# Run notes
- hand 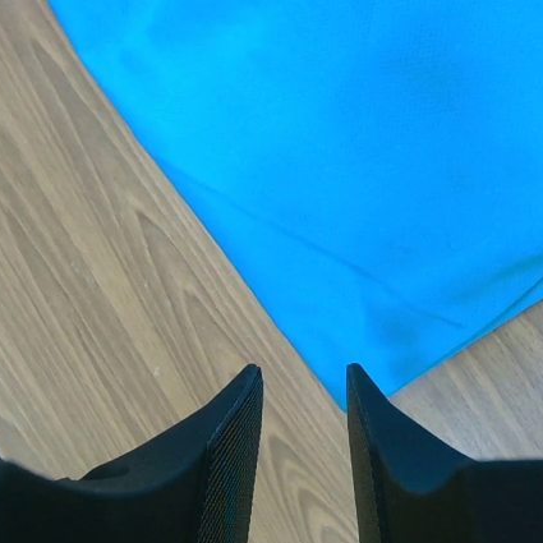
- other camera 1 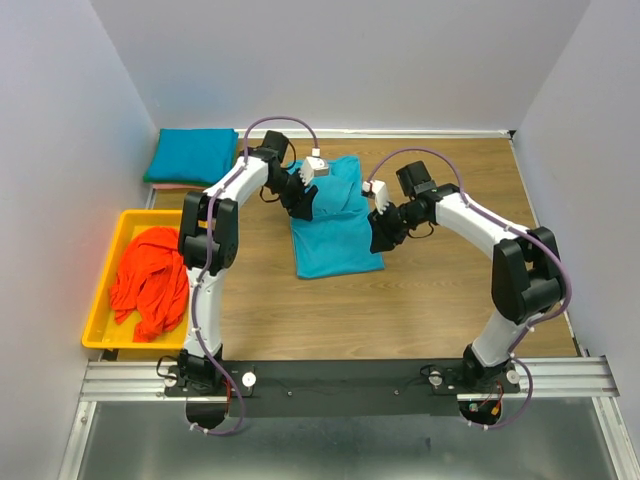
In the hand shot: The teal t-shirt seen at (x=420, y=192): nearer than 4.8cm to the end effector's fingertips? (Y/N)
N.

